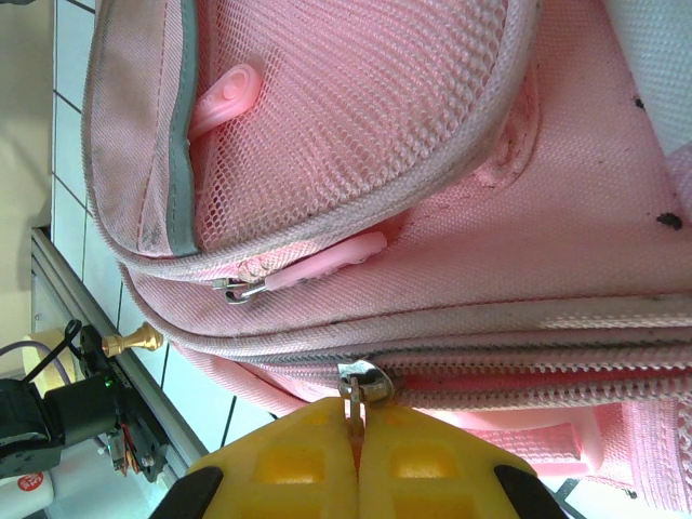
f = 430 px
(1) How far off is the point at x=261, y=220 from the point at x=487, y=124, in inches?
Solution: 2.0 inches
(2) What's the depth to the point at x=410, y=481, in inches?
Solution: 2.4 inches
(3) Which is at less depth: the point at x=448, y=438 or the point at x=261, y=220?
Solution: the point at x=448, y=438
